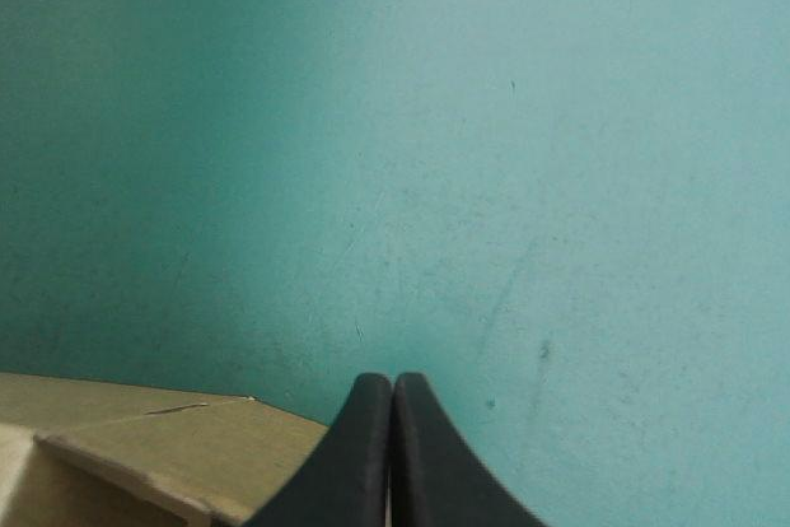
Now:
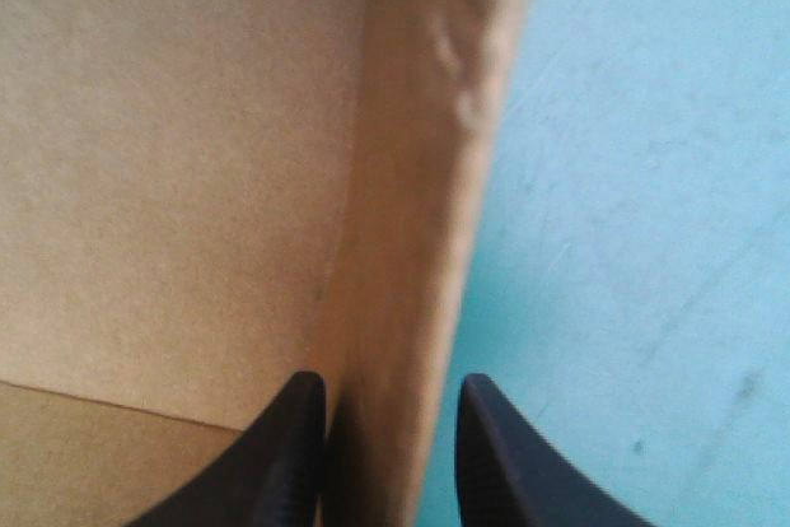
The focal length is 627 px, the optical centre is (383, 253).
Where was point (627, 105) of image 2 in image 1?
[430, 206]
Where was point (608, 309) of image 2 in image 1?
[450, 323]
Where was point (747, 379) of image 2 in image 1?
[541, 348]
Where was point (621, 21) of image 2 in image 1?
[414, 163]
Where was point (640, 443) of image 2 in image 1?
[491, 403]
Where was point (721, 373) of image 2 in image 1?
[525, 348]
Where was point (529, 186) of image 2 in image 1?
[387, 261]
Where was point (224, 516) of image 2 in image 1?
on the gripper
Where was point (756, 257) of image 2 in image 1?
[524, 275]
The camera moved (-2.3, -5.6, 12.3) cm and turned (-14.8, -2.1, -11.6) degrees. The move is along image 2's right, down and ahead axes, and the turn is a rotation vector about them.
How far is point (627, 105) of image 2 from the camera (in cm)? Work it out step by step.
Match in image 1: (430, 206)
Lens distortion: small
Corrected for the turn = (430, 206) rotated by (14.8, 2.1, 11.6) degrees = (482, 50)
Parallax in x = 482 - 627 = -145 px
Pixels from centre = 482 - 383 = 99 px
Depth = (focal length × move right - pixels from centre × move ahead) / parallax = (627 × (-2.3) - 99 × 12.3) / (-145) = (-1442.1 - 1217.7) / (-145) = -2659.8 / (-145) = 18.3 cm
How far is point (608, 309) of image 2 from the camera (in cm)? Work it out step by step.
Match in image 1: (450, 323)
Lens distortion: small
Corrected for the turn = (450, 323) rotated by (14.8, 2.1, 11.6) degrees = (474, 176)
Parallax in x = 474 - 608 = -134 px
Pixels from centre = 474 - 383 = 91 px
Depth = (focal length × move right - pixels from centre × move ahead) / parallax = (627 × (-2.3) - 91 × 12.3) / (-134) = (-1442.1 - 1119.3) / (-134) = -2561.4 / (-134) = 19.1 cm
